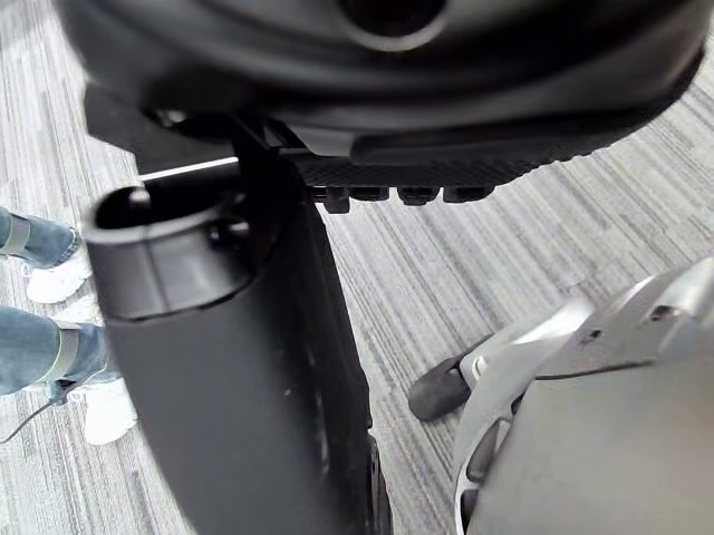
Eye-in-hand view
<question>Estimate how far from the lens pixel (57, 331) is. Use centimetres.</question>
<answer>That's 47.2 centimetres.</answer>
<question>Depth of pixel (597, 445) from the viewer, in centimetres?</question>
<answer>It's about 8.8 centimetres away.</answer>
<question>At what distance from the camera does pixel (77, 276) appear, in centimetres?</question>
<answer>Depth: 71.4 centimetres.</answer>
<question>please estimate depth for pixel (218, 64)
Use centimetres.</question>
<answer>4.3 centimetres or so.</answer>
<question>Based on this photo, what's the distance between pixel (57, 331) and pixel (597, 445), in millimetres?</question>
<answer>628 millimetres or so.</answer>
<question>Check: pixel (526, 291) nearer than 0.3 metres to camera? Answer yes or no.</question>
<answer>no</answer>
